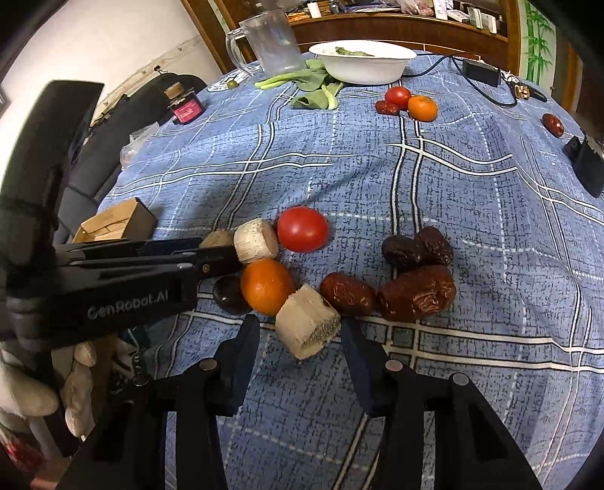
Is the red tomato more than 20 mm in width? Yes or no? -> Yes
Tell me if the pale cylinder chunk would slide into a 50 mm opening without touching the sides. Yes or no? -> Yes
Of the red tomato and the open cardboard box, which is a longer way from the camera? -> open cardboard box
Range to the dark round fruit, in mm? Number only. -> 135
